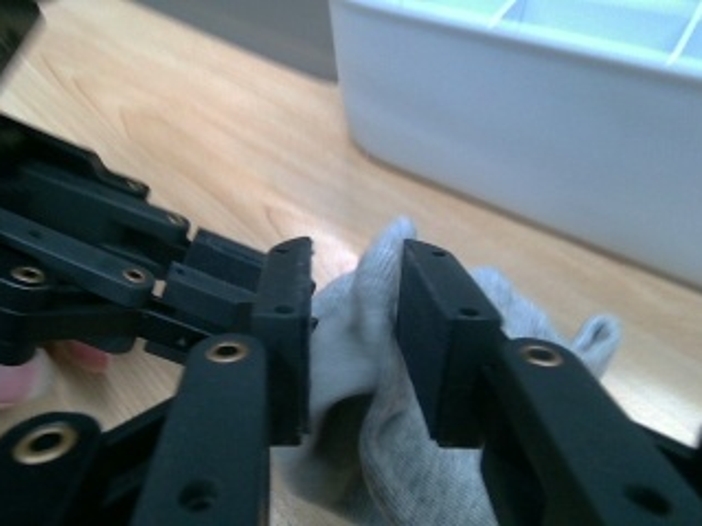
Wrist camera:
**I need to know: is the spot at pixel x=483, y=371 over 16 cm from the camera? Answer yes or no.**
no

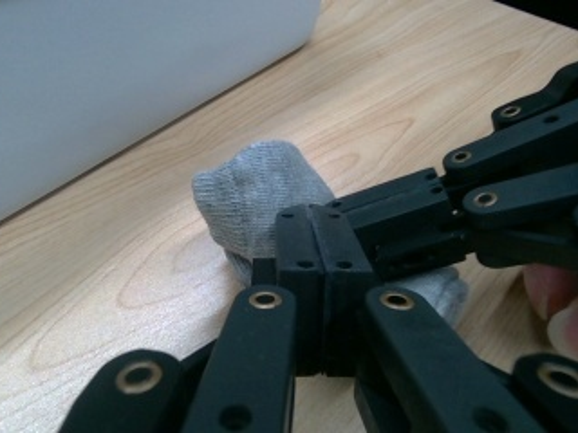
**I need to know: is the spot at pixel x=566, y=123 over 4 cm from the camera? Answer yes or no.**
yes

